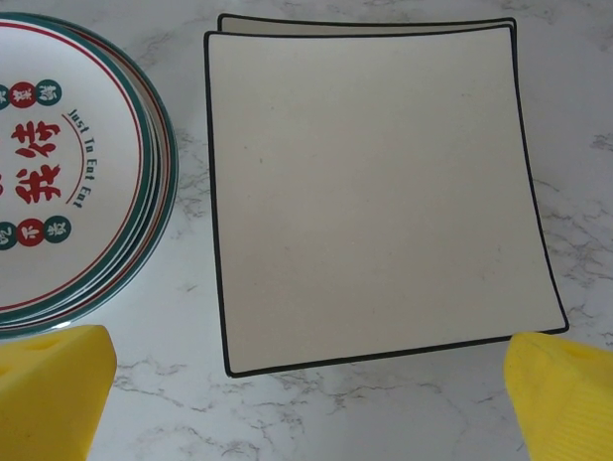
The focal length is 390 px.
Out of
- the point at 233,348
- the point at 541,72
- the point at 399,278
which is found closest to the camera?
the point at 233,348

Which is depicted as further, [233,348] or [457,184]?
[457,184]

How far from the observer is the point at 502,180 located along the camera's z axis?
274 millimetres

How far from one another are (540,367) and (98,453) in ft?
0.870

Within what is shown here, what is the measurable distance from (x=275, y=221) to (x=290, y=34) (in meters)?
0.132

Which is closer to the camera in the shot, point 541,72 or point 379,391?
point 379,391

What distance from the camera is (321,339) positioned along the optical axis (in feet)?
0.759

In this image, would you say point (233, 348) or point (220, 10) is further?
point (220, 10)

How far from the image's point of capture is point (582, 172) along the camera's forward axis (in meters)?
0.299

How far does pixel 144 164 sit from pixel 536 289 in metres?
0.262

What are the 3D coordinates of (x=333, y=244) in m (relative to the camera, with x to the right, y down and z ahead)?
(0.017, 0.009, 0.249)

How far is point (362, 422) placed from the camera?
0.260 meters

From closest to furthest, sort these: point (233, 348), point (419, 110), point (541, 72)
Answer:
point (233, 348), point (419, 110), point (541, 72)

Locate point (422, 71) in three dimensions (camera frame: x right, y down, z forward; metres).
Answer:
(0.084, -0.115, 0.280)

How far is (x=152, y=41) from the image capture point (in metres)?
0.279

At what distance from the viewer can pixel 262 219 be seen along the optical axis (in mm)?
242

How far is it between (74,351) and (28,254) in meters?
0.182

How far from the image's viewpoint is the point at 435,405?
0.266 m

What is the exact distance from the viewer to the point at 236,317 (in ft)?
0.729

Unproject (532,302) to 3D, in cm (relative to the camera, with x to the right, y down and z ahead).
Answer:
(14.8, 4.7, 25.3)

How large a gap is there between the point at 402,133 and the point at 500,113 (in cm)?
7.6

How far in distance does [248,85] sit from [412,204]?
13.5cm

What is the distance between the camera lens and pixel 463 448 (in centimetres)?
26.4
